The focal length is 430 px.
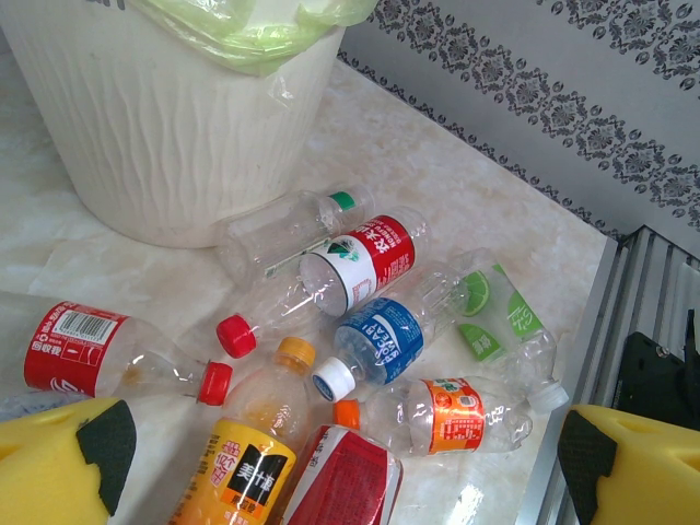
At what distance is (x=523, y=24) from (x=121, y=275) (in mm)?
569

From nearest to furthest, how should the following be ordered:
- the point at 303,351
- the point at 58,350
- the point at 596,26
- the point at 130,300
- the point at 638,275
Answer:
the point at 58,350 < the point at 303,351 < the point at 130,300 < the point at 596,26 < the point at 638,275

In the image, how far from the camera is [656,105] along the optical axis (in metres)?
0.528

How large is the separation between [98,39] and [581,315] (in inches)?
20.25

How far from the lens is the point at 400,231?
401 millimetres

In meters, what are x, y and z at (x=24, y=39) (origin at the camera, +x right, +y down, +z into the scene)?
(-0.185, -0.132, 0.248)

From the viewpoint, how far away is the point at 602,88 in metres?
0.550

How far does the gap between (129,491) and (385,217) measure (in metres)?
0.299

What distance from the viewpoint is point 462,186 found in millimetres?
563

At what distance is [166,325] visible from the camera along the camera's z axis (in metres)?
0.358

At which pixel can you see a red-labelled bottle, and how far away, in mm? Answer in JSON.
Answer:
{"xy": [366, 257], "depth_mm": 374}

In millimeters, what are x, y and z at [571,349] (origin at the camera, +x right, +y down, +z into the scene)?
(246, 89, 459)

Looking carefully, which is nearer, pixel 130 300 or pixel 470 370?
pixel 130 300

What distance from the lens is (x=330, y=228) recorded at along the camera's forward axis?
41.4cm

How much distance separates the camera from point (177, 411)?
1.061 ft

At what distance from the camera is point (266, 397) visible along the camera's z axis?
0.968ft

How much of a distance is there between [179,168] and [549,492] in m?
0.401

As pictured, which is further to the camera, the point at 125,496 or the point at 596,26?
the point at 596,26
